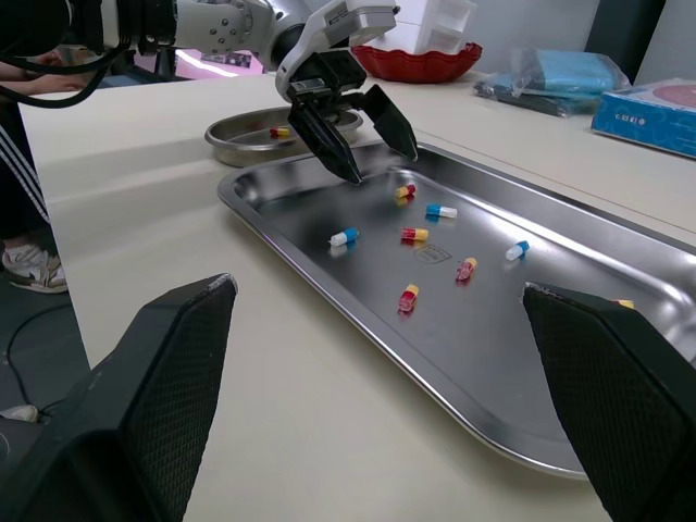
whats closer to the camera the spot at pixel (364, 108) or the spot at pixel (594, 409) The spot at pixel (594, 409).
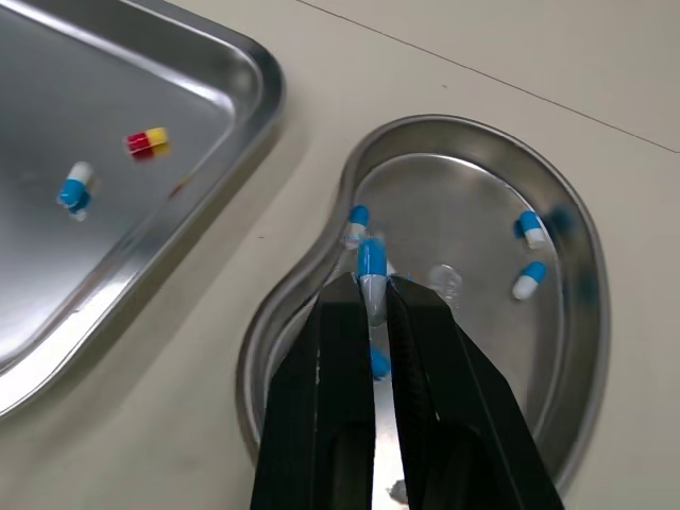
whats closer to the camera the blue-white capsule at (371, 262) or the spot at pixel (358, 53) The blue-white capsule at (371, 262).
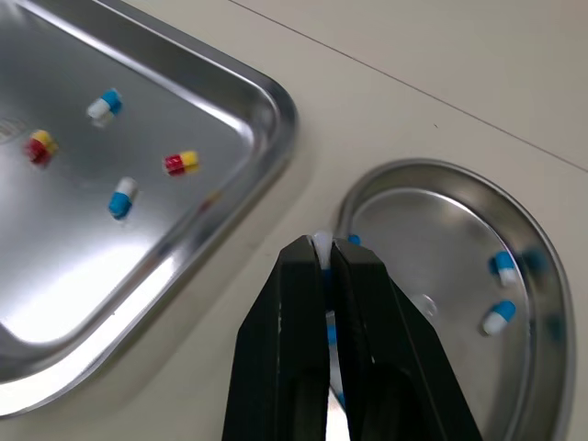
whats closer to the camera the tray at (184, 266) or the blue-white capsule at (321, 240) The blue-white capsule.
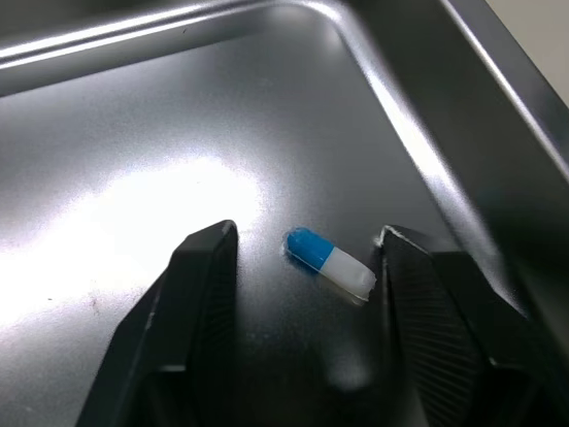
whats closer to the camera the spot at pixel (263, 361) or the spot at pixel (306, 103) The spot at pixel (263, 361).
